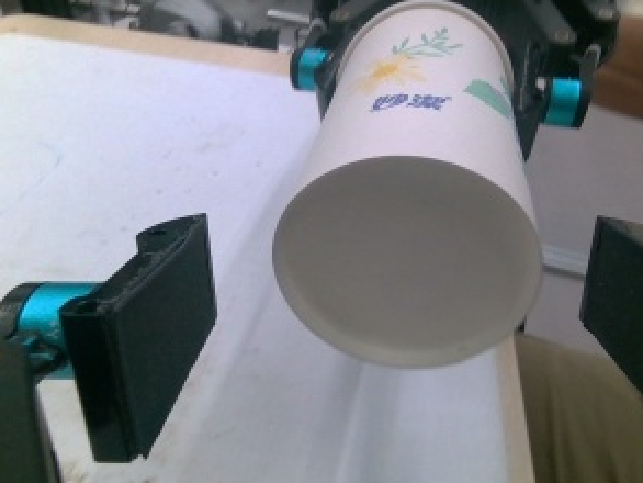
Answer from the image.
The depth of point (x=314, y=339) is 9.7 in.
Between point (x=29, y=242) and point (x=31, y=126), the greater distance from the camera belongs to point (x=31, y=126).
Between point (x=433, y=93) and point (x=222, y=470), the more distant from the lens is point (x=222, y=470).
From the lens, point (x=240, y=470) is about 7.7 in away.
